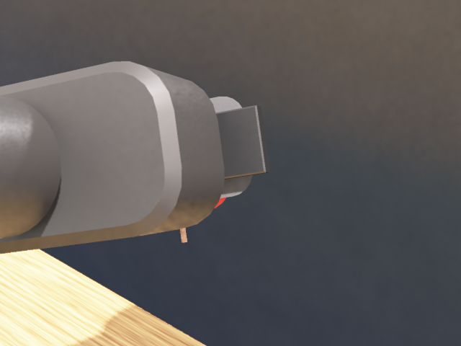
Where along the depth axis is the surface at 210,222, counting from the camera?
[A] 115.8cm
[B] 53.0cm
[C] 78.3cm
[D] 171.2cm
C

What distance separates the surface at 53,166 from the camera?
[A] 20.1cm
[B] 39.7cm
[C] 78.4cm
A

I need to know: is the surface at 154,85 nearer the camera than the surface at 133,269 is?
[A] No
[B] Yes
B

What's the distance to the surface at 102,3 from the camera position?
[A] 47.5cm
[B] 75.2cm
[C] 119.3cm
B

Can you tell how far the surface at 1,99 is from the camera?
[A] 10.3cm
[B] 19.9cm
B

